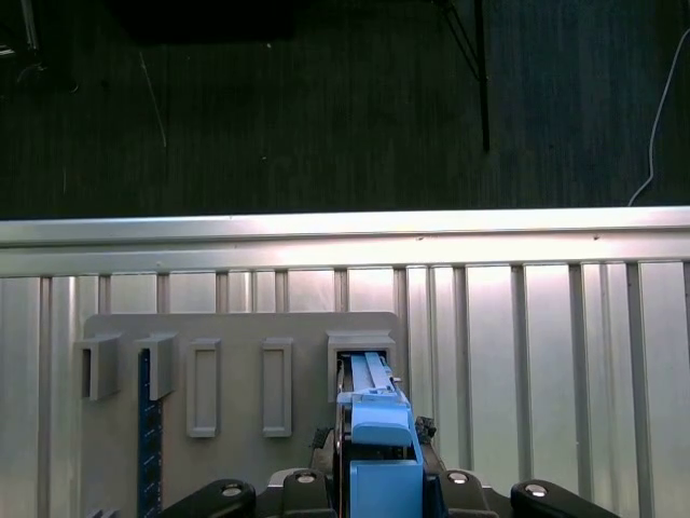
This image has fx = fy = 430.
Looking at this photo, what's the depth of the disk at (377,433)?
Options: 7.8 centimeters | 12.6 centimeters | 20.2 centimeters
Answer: 12.6 centimeters
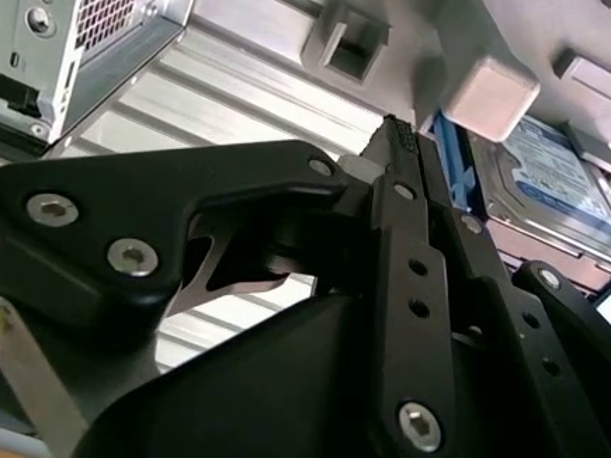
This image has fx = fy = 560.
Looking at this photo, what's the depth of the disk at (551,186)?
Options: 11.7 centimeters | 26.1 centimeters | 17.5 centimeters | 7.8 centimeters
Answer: 26.1 centimeters
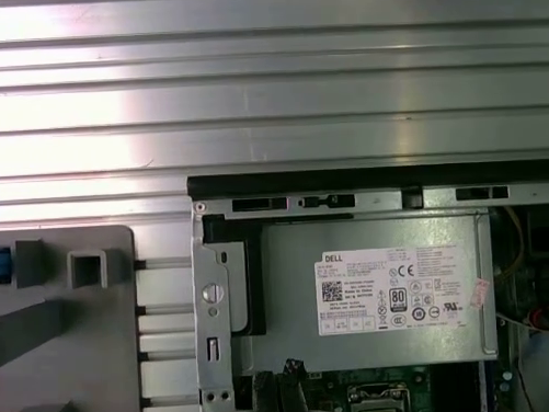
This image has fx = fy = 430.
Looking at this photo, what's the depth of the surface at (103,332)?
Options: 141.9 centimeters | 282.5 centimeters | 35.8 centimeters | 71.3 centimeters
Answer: 35.8 centimeters
